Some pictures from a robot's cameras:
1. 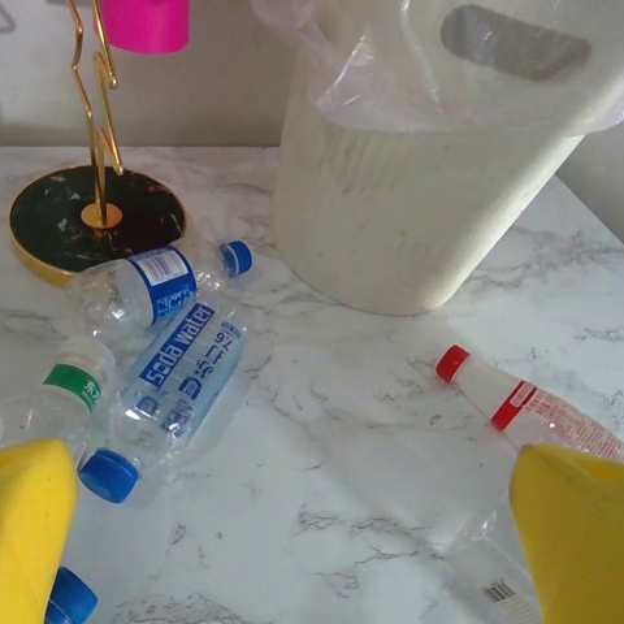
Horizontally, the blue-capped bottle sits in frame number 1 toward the left.
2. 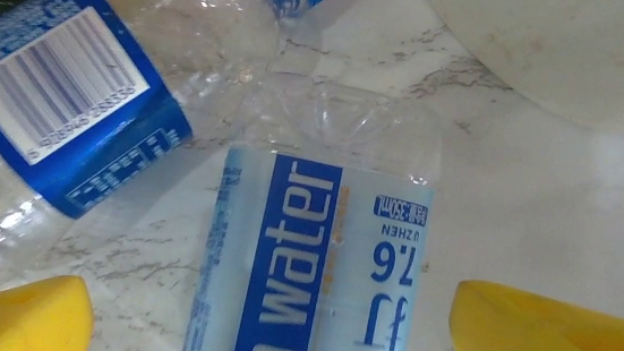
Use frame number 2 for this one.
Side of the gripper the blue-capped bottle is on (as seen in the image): left
